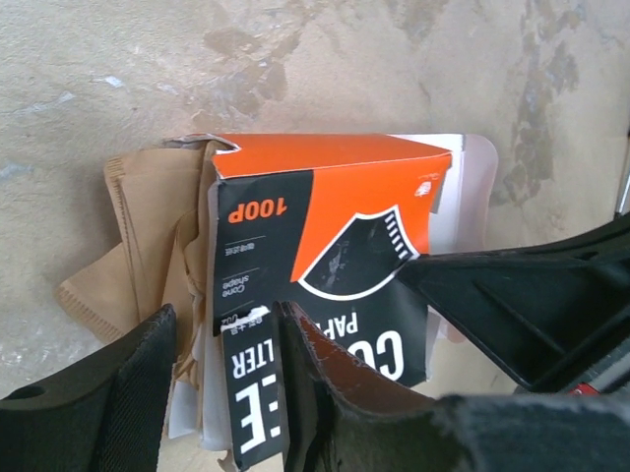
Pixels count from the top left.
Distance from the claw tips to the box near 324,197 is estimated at 2.5 inches.
